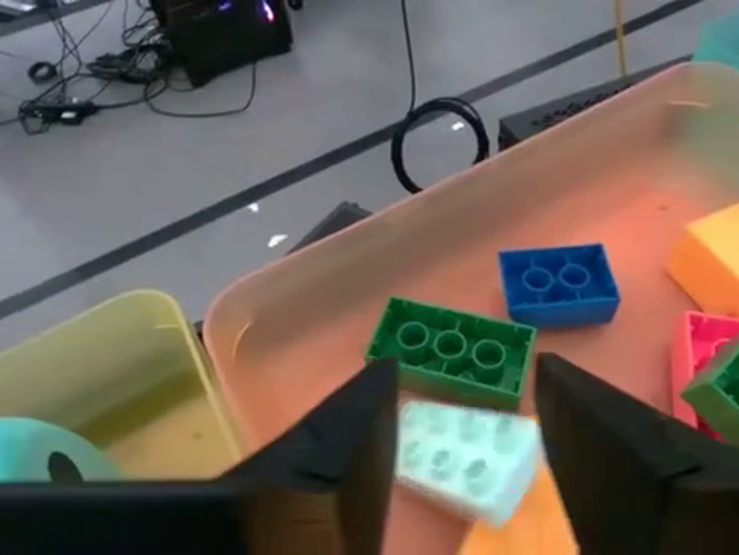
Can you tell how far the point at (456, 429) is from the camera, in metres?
0.176 m from the camera.
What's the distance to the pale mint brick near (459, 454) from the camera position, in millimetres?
Roughly 167 mm from the viewpoint.
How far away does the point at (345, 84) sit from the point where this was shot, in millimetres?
It's 1889 mm away.
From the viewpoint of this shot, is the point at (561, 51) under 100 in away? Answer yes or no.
yes
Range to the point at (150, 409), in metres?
The camera is 0.223 m from the point at (150, 409).
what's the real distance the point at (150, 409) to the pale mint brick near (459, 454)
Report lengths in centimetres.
It comes to 13.7 cm.
